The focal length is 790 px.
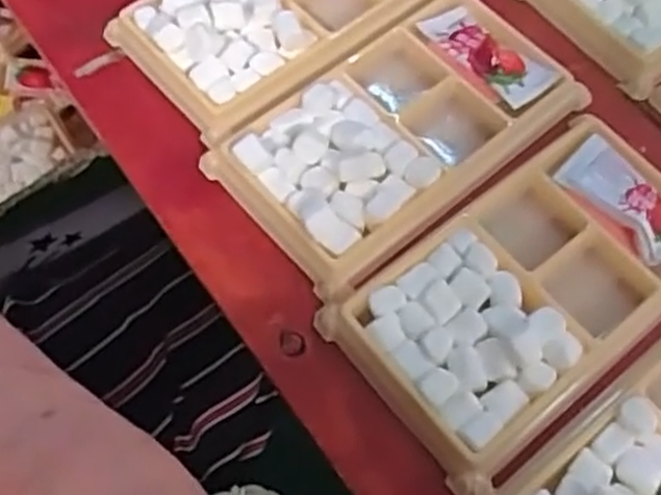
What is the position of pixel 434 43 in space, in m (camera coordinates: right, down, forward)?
(0.043, -0.085, 0.323)

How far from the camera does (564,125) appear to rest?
0.307 metres

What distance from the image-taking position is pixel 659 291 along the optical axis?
26.5 centimetres

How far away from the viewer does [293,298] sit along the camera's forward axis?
286 millimetres

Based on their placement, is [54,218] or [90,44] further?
[54,218]

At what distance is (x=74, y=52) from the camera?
33.7cm

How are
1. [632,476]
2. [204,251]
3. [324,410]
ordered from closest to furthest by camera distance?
[632,476], [324,410], [204,251]

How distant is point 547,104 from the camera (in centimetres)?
30.7

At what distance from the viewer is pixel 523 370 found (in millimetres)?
255

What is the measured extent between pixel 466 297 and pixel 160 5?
177mm

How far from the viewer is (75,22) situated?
347 millimetres

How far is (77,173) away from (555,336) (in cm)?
30.9

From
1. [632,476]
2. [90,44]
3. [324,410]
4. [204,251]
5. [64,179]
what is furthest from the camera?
[64,179]

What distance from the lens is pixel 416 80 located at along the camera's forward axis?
0.323m

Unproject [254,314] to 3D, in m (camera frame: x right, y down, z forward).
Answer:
(-0.026, 0.023, 0.284)

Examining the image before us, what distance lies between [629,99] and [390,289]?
0.136 meters

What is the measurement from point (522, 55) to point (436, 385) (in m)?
0.145

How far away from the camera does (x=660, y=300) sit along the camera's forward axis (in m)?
0.264

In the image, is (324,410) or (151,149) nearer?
(324,410)

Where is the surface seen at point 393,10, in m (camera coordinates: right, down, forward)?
(0.027, -0.101, 0.332)

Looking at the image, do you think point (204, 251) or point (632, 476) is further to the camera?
point (204, 251)

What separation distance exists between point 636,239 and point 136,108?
0.203m

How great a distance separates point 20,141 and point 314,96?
14.39 inches
